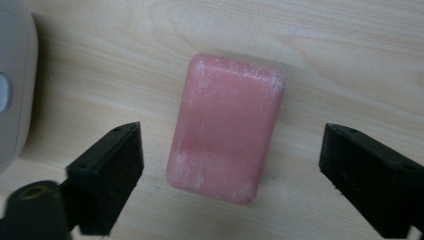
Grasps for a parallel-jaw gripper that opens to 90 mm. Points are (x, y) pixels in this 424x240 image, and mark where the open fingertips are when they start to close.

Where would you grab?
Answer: [[168, 113], [284, 141]]

